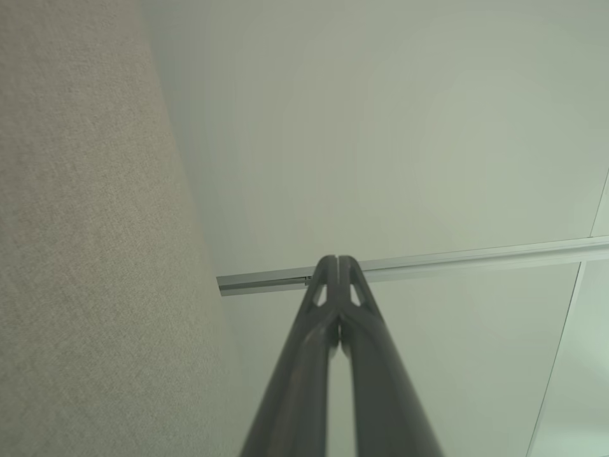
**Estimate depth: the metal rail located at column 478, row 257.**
0.802 m

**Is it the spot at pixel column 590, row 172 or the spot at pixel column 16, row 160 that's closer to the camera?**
the spot at pixel column 16, row 160

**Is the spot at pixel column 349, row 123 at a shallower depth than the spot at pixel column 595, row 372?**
yes

